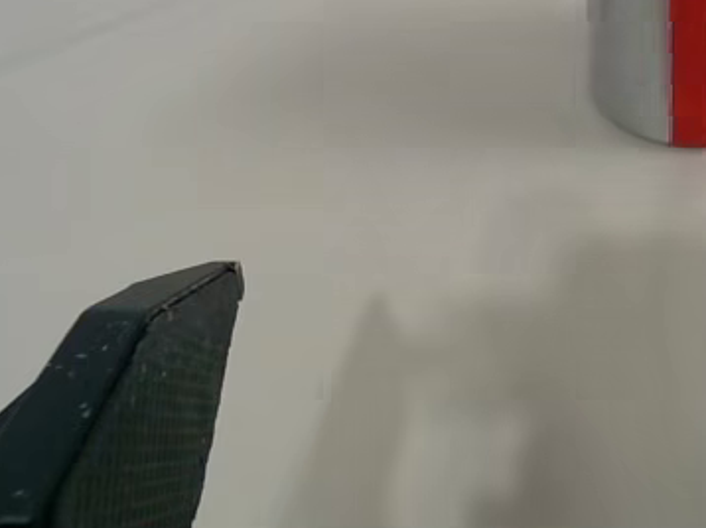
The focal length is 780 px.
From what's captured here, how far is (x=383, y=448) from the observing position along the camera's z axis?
0.484 ft

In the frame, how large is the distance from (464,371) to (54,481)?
0.100 metres

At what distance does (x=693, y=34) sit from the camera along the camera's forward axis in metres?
0.149

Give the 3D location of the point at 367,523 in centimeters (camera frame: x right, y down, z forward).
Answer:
(0.3, 4.6, 14.0)

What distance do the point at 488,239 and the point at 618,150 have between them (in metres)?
0.038

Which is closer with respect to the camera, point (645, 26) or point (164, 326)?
point (164, 326)

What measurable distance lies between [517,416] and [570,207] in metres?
0.051

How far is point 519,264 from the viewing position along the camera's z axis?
0.534ft

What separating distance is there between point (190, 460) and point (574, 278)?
0.319ft

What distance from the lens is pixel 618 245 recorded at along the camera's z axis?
0.158 meters

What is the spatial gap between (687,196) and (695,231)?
10 mm

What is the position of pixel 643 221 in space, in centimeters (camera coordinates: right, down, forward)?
(6.2, -0.9, 16.0)

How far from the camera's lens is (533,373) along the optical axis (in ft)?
0.481

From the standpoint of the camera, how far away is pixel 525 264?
0.162 metres

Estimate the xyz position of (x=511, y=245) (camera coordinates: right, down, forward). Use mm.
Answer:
(34, -4, 166)

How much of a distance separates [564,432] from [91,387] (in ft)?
0.303

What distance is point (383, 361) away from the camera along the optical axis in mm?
159

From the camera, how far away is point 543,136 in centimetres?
18.2

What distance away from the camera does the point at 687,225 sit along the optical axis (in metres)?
0.155
